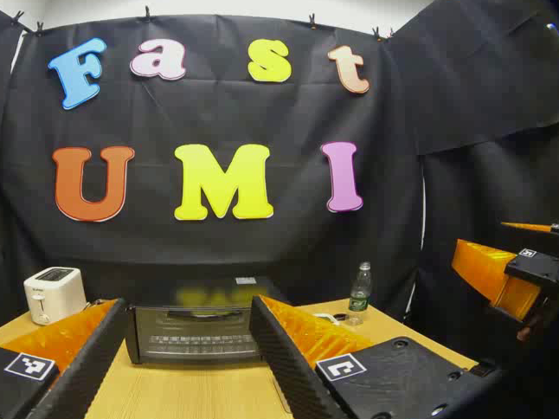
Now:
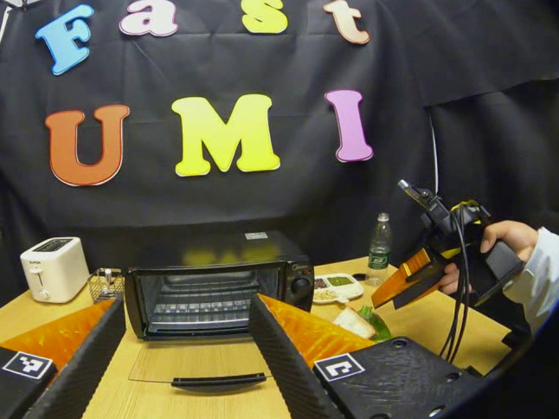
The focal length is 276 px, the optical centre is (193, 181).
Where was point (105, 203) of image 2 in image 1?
[105, 239]
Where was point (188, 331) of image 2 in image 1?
[178, 361]
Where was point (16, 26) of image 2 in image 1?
[29, 52]
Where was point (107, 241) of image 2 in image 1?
[106, 275]
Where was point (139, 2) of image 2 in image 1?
[151, 41]
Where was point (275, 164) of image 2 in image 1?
[268, 212]
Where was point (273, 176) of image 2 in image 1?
[266, 223]
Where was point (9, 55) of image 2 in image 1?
[22, 82]
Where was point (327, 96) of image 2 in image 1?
[323, 148]
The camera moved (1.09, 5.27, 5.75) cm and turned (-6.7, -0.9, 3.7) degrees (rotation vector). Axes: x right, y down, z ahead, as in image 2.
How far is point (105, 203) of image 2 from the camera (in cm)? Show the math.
In image 1: (105, 239)
Lens distortion: too large to triangulate
Depth ≈ 82.7 cm
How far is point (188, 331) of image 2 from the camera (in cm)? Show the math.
In image 1: (178, 361)
Lens distortion: too large to triangulate
Depth ≈ 43.5 cm
